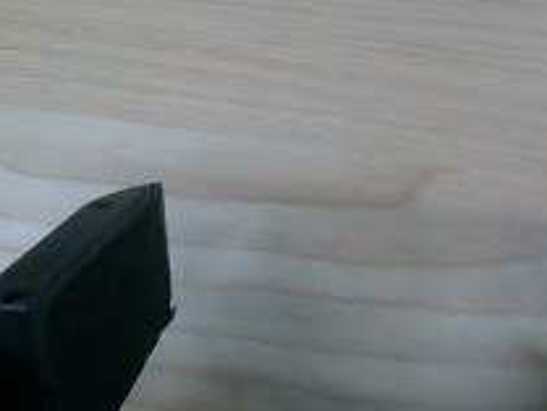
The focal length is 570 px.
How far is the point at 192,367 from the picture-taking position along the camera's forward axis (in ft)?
0.374

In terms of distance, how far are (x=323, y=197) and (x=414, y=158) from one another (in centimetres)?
2.5

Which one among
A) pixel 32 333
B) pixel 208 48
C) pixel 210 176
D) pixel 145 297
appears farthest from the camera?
pixel 208 48

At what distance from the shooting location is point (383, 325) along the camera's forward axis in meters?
0.115

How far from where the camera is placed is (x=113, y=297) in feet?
0.251

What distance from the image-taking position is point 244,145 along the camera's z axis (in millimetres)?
140

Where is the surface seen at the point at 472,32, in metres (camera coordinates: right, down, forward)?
(0.056, -0.049, 0.155)

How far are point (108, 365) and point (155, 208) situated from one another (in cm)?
2.3

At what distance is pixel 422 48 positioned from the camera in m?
0.153

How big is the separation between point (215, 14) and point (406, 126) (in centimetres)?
6.6

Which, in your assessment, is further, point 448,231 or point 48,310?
point 448,231

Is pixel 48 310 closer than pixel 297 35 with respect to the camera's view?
Yes

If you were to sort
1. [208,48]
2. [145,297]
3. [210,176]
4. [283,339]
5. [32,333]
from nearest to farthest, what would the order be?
[32,333]
[145,297]
[283,339]
[210,176]
[208,48]

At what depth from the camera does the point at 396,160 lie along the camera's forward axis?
0.441 ft

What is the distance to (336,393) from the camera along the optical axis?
0.357 feet

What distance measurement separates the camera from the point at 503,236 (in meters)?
0.122

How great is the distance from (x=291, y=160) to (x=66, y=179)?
5.3cm

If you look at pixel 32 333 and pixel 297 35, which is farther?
pixel 297 35

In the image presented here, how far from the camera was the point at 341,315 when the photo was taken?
116 mm

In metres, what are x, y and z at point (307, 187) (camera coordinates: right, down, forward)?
(0.008, -0.004, 0.133)

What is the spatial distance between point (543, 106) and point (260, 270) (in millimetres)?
84

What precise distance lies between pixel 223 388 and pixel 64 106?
8.4 cm

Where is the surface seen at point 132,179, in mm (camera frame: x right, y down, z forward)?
(-33, -6, 138)
